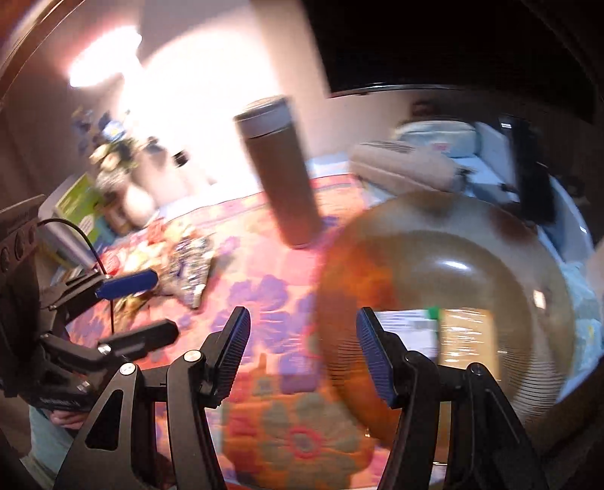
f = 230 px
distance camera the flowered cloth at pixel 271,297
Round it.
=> 11 in.
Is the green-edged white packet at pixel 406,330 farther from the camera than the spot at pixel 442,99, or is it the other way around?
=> The spot at pixel 442,99.
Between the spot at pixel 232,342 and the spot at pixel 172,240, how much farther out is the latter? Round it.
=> 12 in.
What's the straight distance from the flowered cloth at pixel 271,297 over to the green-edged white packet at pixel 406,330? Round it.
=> 6 in.
